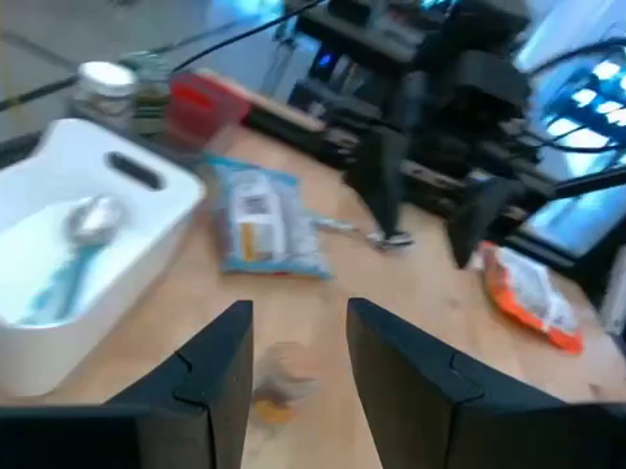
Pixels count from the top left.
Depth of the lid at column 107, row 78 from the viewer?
roughly 14.7 inches
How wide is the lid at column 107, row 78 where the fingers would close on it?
roughly 1.9 inches
